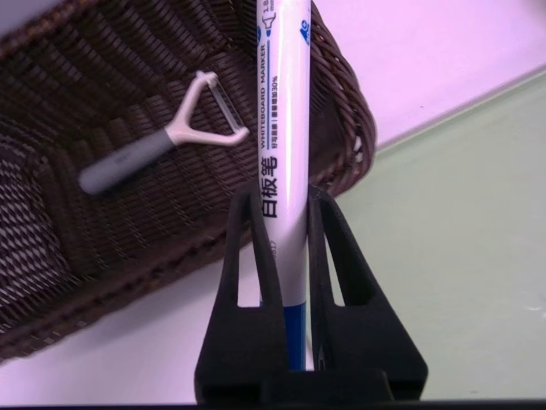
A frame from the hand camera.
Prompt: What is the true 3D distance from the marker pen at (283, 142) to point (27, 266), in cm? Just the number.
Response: 27.8

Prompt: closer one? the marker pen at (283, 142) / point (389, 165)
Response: marker pen at (283, 142)

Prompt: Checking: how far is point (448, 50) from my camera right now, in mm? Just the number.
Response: 297

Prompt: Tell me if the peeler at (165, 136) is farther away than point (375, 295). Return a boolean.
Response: True

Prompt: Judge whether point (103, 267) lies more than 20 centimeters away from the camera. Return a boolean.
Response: True

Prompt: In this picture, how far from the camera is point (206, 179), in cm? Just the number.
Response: 30.7

